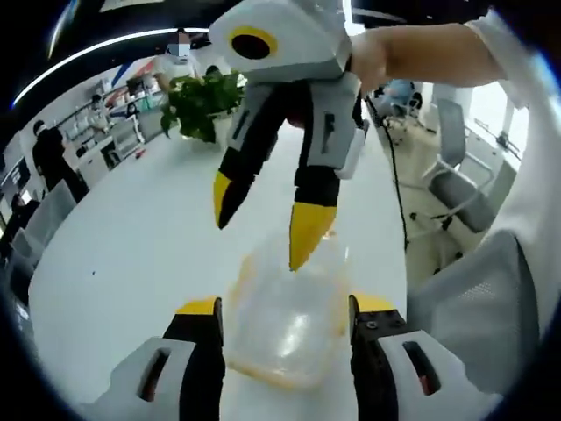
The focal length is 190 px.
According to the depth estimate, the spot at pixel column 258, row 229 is 32.3 cm from the camera.
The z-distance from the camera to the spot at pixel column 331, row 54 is 7.0 cm.
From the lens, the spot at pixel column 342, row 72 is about 8.3 cm away.
